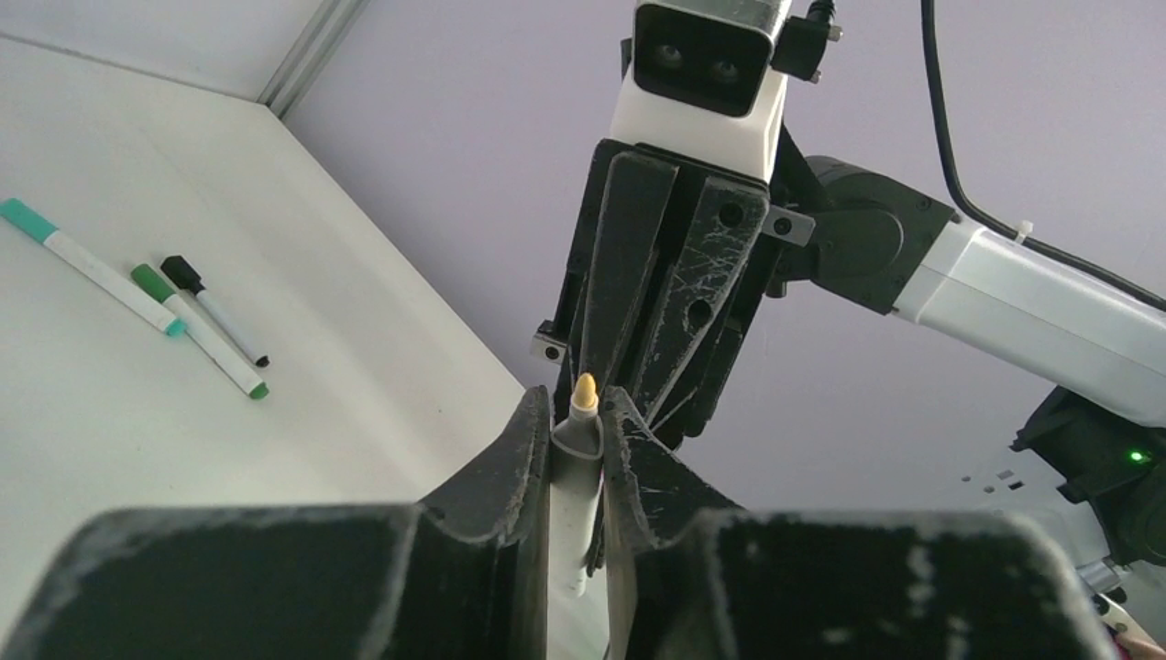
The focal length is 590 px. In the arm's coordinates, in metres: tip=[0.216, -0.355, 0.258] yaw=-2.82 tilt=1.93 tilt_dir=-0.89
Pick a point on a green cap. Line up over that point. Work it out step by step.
Green cap: pixel (143, 274)
Going straight down, the gripper lands: below the image
Gap right in the image ≈ -0.192 m
Gap up in the image ≈ 0.254 m
Image right, in the arm's axes = (cos(yaw), sin(yaw)) = (cos(-2.82), sin(-2.82)) = (-0.949, -0.316)
Image up, in the arm's axes = (-sin(yaw), cos(yaw)) = (0.316, -0.949)
Move = gap right * image right + gap up * image up = -0.192 * (-0.949, -0.316) + 0.254 * (0.316, -0.949) = (0.262, -0.180) m
Goal = tip + move = (0.216, -0.355) + (0.262, -0.180) = (0.478, -0.535) m
Distance to move = sqrt(0.262^2 + (-0.180)^2) = 0.318 m
Lined up before moving (within 0.02 m)? 0.318 >= 0.02, so no
